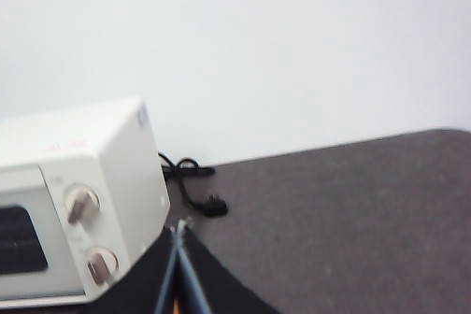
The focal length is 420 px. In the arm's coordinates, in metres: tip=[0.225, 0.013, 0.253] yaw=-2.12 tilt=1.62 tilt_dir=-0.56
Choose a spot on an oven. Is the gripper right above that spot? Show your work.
Oven: pixel (15, 208)
Where the gripper would land: below the picture
Error right in the picture ≈ -0.193 m
Error up in the picture ≈ 0.288 m
Picture right, in the arm's axes = (cos(yaw), sin(yaw)) = (cos(-2.12), sin(-2.12)) = (-0.522, -0.853)
Picture up, in the arm's axes = (-sin(yaw), cos(yaw)) = (0.853, -0.522)
Move = error right × picture right + error up × picture up = -0.193 × (-0.522, -0.853) + 0.288 × (0.853, -0.522) = (0.346, 0.014) m
Goal = tip + move = (0.225, 0.013) + (0.346, 0.014) = (0.571, 0.027) m
Distance to move = √(0.346² + 0.014²) = 0.346 m
Lined up (within 0.02 m)? 0.346 ≥ 0.02, so no
